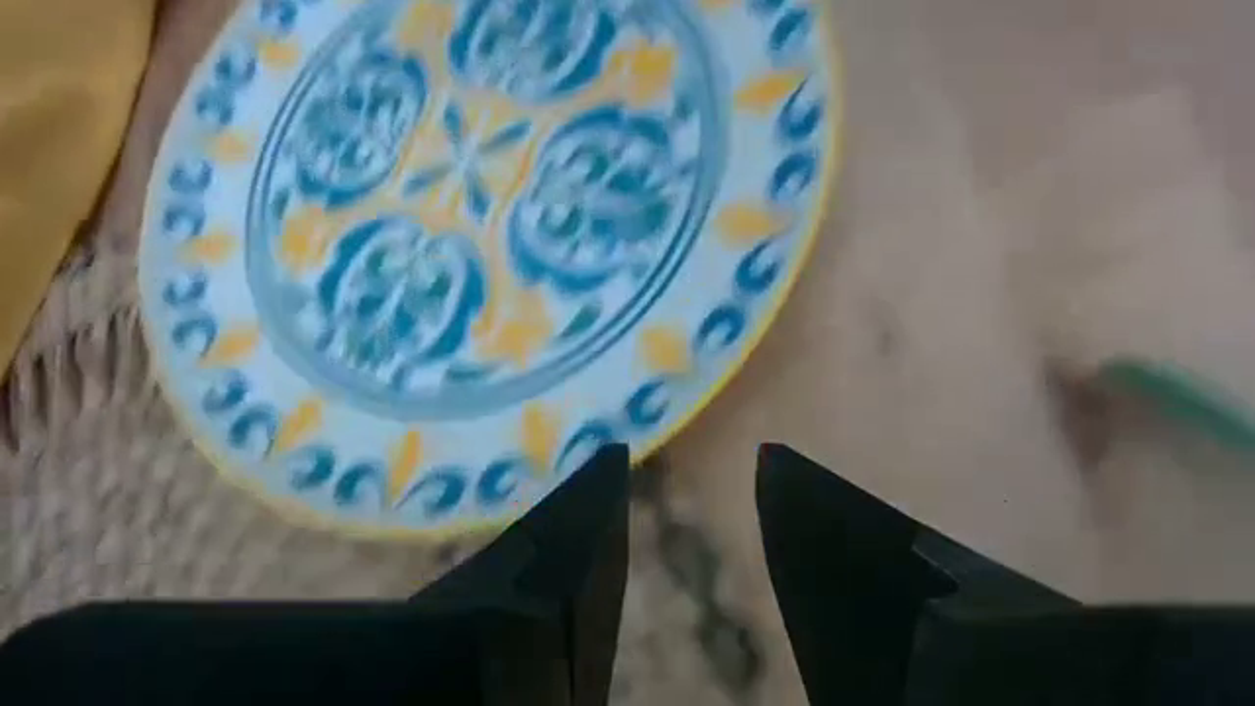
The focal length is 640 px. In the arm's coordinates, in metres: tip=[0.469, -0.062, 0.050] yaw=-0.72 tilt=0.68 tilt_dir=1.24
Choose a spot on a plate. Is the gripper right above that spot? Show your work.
Plate: at (485, 189)
Where the gripper would land: (733, 484)
Gap right in the picture ≈ -0.065 m
Gap up in the picture ≈ 0.084 m
Picture right, in the arm's axes = (cos(yaw), sin(yaw)) = (cos(-0.72), sin(-0.72)) = (0.752, -0.659)
Picture up, in the arm's axes = (-sin(yaw), cos(yaw)) = (0.659, 0.752)
Move = gap right · picture right + gap up · picture up = -0.065 · (0.752, -0.659) + 0.084 · (0.659, 0.752) = (0.006, 0.106) m
Target = tip + move = (0.469, -0.062) + (0.006, 0.106) = (0.475, 0.044) m
Distance to move = √(0.006² + 0.106²) = 0.106 m
Lined up (within 0.02 m)? 0.106 ≥ 0.02, so no
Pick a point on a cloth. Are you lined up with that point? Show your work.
Cloth: at (71, 40)
Where the gripper would land: (733, 484)
Gap right in the picture ≈ -0.244 m
Gap up in the picture ≈ 0.170 m
Picture right, in the arm's axes = (cos(yaw), sin(yaw)) = (cos(-0.72), sin(-0.72)) = (0.752, -0.659)
Picture up, in the arm's axes = (-sin(yaw), cos(yaw)) = (0.659, 0.752)
Move = gap right · picture right + gap up · picture up = -0.244 · (0.752, -0.659) + 0.170 · (0.659, 0.752) = (-0.071, 0.289) m
Target = tip + move = (0.469, -0.062) + (-0.071, 0.289) = (0.398, 0.227) m
Distance to move = √((-0.071)² + 0.289²) = 0.298 m
Lined up (within 0.02 m)? 0.298 ≥ 0.02, so no
